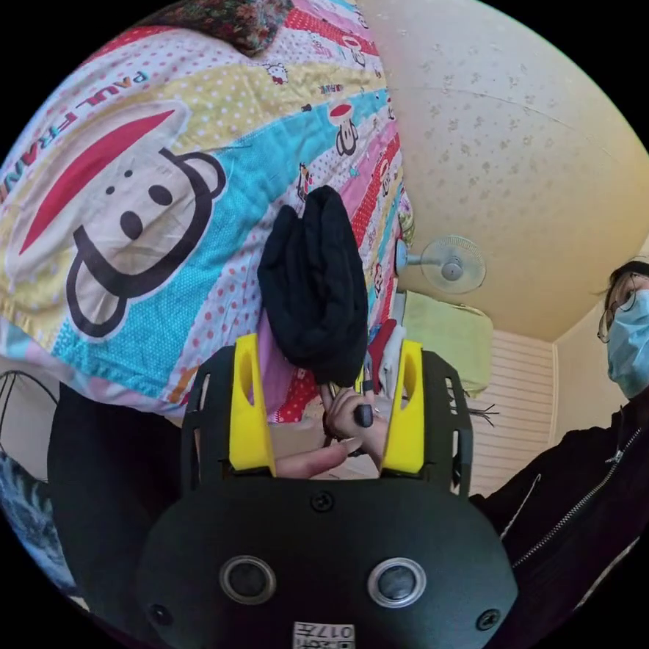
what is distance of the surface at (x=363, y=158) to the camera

60.7 centimetres.

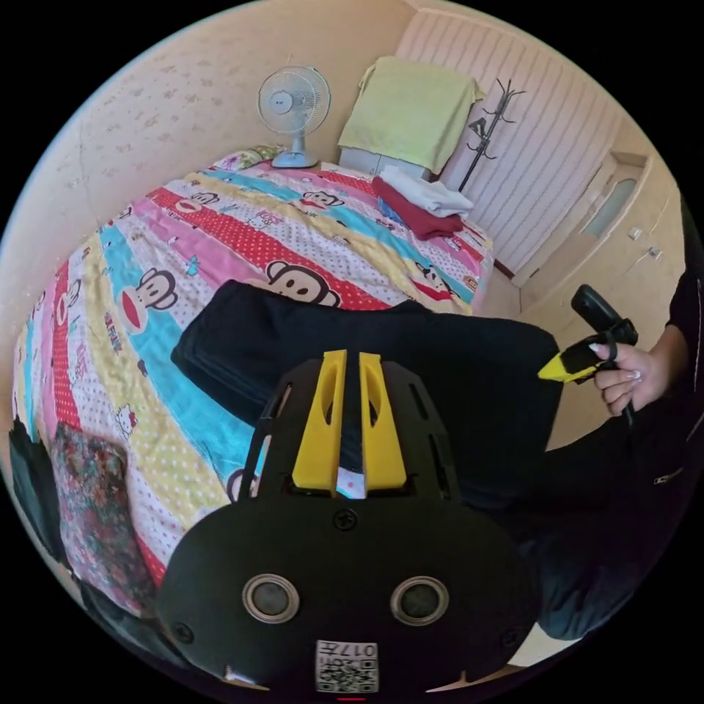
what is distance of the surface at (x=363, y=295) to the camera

47.1 centimetres.

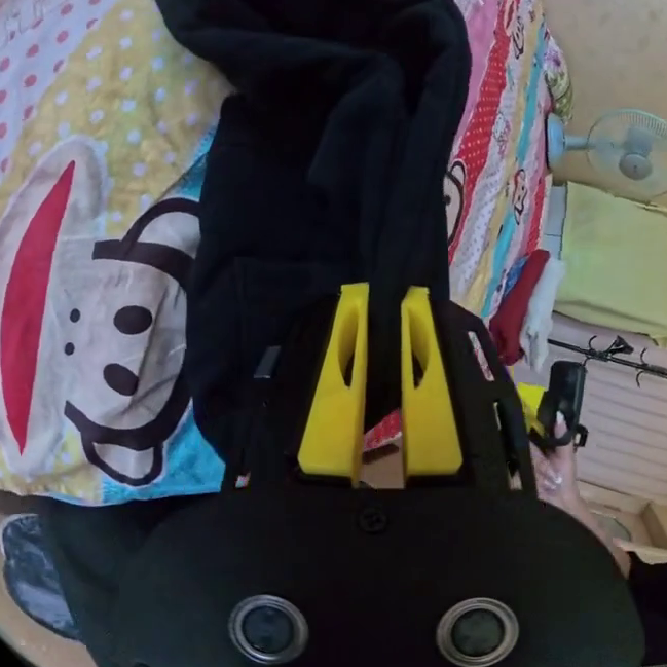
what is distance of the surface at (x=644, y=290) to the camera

128.5 centimetres.

